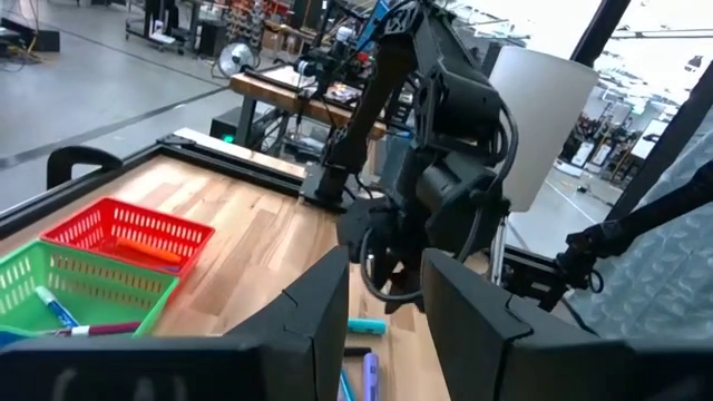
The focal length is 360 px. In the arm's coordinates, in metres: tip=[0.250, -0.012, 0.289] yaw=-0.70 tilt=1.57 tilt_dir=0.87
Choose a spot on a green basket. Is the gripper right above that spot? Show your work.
Green basket: pixel (109, 291)
Going straight down, the gripper lands: below the image
Error right in the image ≈ -0.215 m
Error up in the image ≈ 0.241 m
Image right, in the arm's axes = (cos(yaw), sin(yaw)) = (cos(-0.70), sin(-0.70)) = (0.765, -0.644)
Image up, in the arm's axes = (-sin(yaw), cos(yaw)) = (0.644, 0.765)
Move = error right * image right + error up * image up = -0.215 * (0.765, -0.644) + 0.241 * (0.644, 0.765) = (-0.009, 0.323) m
New position = tip + move = (0.250, -0.012) + (-0.009, 0.323) = (0.241, 0.311) m
Length of the move = sqrt((-0.009)^2 + 0.323^2) = 0.323 m
Lined up (within 0.02 m)? 0.323 >= 0.02, so no
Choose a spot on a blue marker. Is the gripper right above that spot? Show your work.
Blue marker: pixel (42, 293)
Going straight down, the gripper lands: below the image
Error right in the image ≈ -0.271 m
Error up in the image ≈ 0.223 m
Image right, in the arm's axes = (cos(yaw), sin(yaw)) = (cos(-0.70), sin(-0.70)) = (0.765, -0.644)
Image up, in the arm's axes = (-sin(yaw), cos(yaw)) = (0.644, 0.765)
Move = error right * image right + error up * image up = -0.271 * (0.765, -0.644) + 0.223 * (0.644, 0.765) = (-0.064, 0.345) m
New position = tip + move = (0.250, -0.012) + (-0.064, 0.345) = (0.186, 0.333) m
Length of the move = sqrt((-0.064)^2 + 0.345^2) = 0.351 m
Lined up (within 0.02 m)? 0.351 >= 0.02, so no
